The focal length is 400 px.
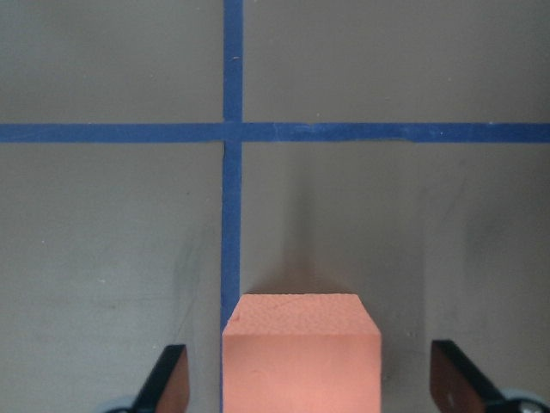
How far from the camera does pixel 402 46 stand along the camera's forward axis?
0.645 ft

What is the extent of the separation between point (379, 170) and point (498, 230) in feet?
0.217

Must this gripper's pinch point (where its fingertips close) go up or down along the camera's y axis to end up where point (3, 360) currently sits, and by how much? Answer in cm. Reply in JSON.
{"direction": "down", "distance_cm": 2.6}

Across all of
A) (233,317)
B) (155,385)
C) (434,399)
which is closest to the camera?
(155,385)

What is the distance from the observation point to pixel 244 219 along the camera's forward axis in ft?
0.673

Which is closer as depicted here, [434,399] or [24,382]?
[434,399]

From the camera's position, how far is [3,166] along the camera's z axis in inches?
8.30

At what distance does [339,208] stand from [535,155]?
0.100 meters

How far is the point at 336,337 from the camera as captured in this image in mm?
149

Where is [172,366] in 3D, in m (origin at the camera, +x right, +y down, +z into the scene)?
(-0.033, 0.051, 0.128)

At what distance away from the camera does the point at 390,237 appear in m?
0.201

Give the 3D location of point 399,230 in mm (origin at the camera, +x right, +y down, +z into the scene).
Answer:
(62, 11, 201)

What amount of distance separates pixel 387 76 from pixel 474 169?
6.4cm

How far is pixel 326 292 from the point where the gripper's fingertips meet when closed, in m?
0.048

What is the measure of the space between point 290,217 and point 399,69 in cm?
9.1

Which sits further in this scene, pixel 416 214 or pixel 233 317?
pixel 416 214

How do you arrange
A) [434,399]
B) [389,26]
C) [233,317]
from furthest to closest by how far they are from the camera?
[389,26], [233,317], [434,399]

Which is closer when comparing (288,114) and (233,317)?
(233,317)

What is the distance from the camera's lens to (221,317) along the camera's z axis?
208 mm

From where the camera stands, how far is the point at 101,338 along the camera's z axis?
0.212 meters

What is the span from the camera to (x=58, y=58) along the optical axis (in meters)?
0.207

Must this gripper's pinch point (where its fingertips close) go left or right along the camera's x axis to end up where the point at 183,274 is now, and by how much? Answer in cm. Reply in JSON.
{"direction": "left", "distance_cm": 6.1}

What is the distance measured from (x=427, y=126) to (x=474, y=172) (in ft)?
0.107

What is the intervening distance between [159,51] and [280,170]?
8.7 cm

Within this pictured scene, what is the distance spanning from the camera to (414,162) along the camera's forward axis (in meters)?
0.199

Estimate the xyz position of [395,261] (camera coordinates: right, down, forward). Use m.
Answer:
(0.060, 0.027, 0.202)

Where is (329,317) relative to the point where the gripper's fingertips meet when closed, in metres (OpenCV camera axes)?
(0.011, -0.011, 0.010)
